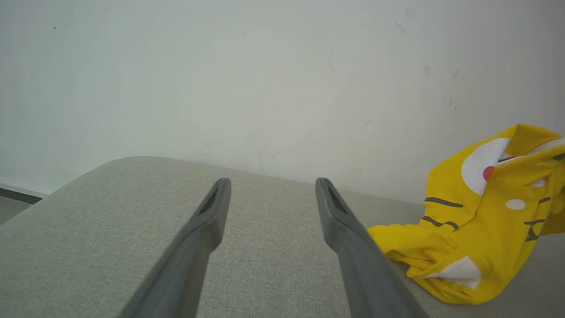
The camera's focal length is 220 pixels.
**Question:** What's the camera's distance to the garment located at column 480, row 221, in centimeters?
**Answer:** 20.9

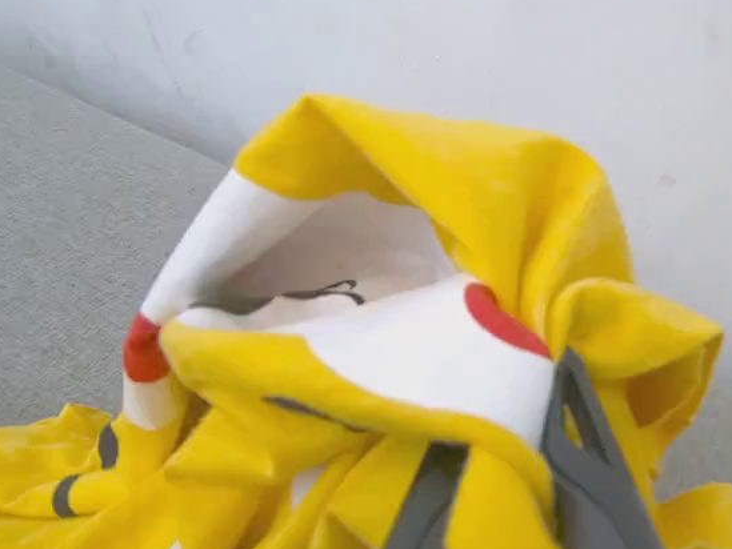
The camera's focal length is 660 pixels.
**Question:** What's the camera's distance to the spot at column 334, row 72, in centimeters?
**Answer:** 45.4

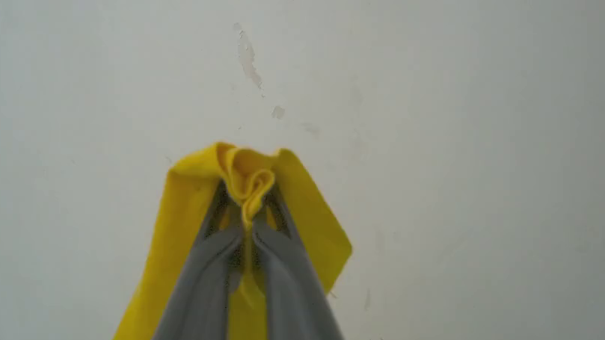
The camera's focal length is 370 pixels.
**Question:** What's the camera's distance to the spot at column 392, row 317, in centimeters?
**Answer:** 45.5

